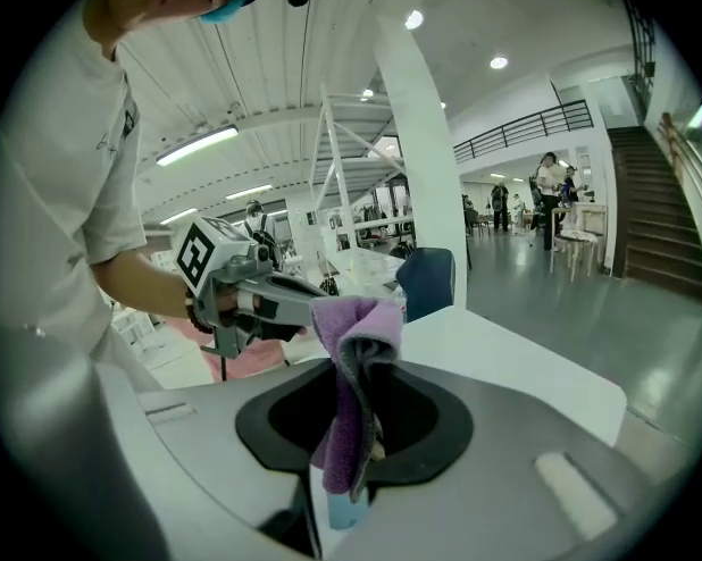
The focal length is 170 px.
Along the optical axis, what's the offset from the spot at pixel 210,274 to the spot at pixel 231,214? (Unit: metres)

4.38m

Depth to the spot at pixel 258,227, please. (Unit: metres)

1.57m

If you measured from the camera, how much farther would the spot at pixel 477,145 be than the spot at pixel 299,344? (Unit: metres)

2.22m

